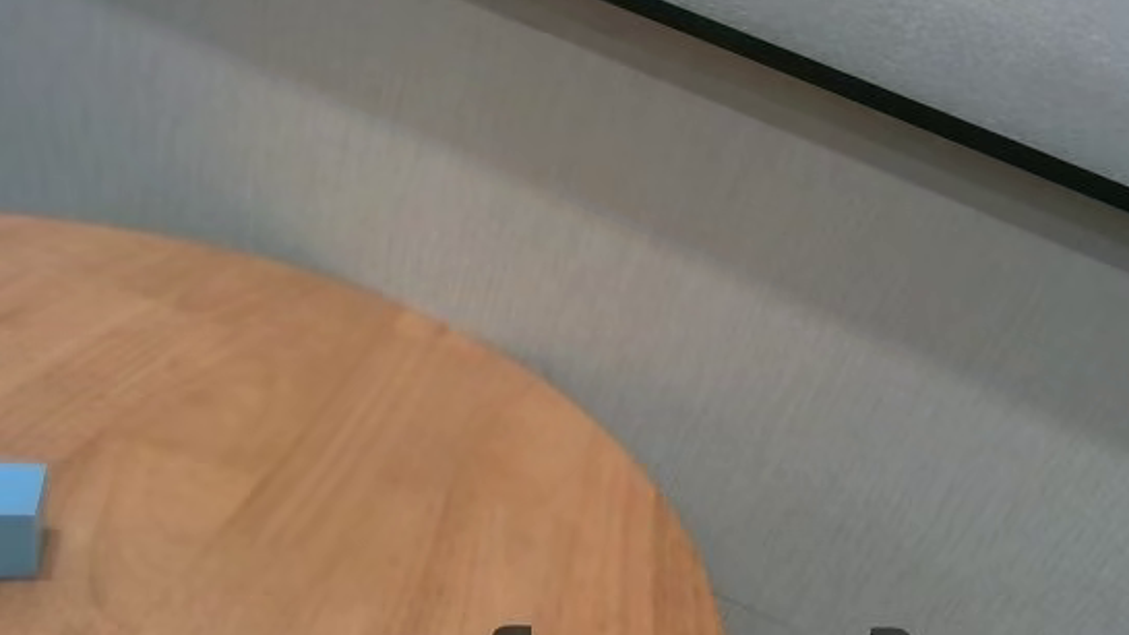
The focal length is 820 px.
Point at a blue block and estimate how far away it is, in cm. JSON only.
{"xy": [15, 487], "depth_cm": 29.0}
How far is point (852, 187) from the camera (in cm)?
48.6
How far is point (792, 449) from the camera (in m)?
0.563
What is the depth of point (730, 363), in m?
0.550
